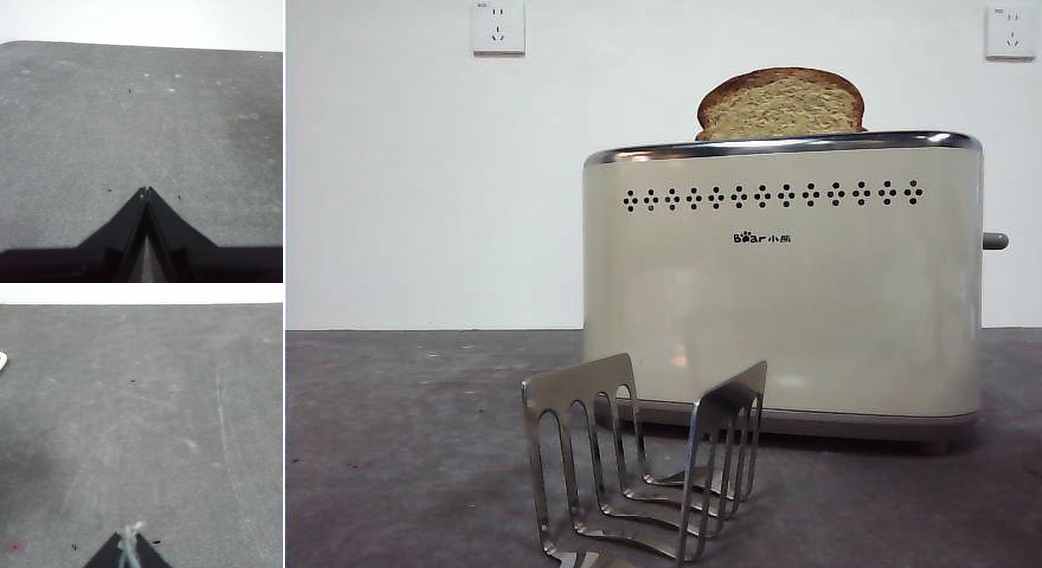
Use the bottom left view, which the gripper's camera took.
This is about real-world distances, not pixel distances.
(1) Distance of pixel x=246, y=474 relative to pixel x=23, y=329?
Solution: 38.9 cm
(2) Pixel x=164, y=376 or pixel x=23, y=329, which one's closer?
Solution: pixel x=164, y=376
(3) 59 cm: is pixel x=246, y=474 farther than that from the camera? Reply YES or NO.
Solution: NO
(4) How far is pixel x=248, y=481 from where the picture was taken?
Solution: 34.6 cm
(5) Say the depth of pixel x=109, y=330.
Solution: 61.9 cm
